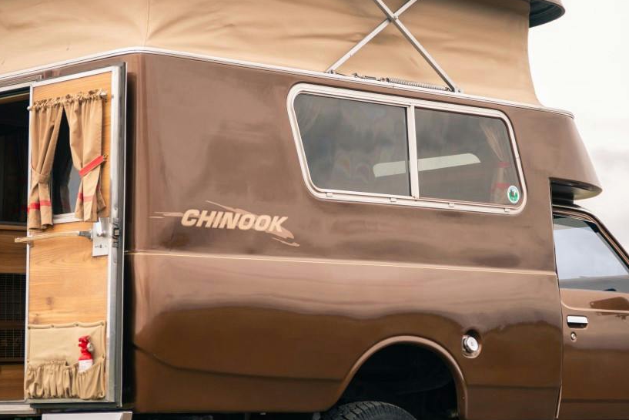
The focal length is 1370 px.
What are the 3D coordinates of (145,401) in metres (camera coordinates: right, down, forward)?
(-0.83, 0.94, 6.72)

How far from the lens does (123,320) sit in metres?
6.74

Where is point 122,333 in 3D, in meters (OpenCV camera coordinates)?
(-0.94, 0.60, 6.72)

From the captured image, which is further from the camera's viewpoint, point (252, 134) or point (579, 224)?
point (579, 224)

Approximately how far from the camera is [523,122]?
29.1ft

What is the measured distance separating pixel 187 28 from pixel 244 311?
5.06 ft

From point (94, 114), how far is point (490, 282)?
268cm

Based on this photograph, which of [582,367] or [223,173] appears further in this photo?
[582,367]

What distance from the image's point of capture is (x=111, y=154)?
684 cm

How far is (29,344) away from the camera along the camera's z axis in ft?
23.3

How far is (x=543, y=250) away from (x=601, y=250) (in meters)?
1.09

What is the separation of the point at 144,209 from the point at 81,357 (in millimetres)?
799

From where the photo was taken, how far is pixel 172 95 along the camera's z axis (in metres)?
7.00

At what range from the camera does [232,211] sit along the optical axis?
279 inches

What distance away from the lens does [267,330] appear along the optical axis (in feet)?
23.3

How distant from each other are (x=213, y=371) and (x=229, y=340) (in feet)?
0.58

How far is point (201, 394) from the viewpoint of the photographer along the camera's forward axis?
22.6 feet

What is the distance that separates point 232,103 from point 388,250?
127 centimetres

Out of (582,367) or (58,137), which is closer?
(58,137)

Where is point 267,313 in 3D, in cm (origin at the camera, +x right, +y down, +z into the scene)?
(-24, 53, 708)

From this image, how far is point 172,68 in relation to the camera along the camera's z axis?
23.1 feet
